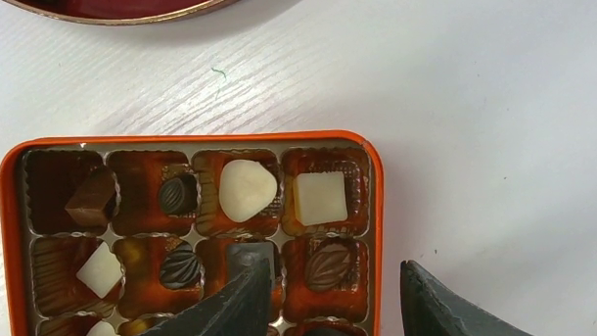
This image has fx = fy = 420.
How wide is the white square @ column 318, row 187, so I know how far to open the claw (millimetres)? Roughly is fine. roughly 27 mm
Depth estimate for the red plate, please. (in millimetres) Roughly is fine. Maybe 239 mm.
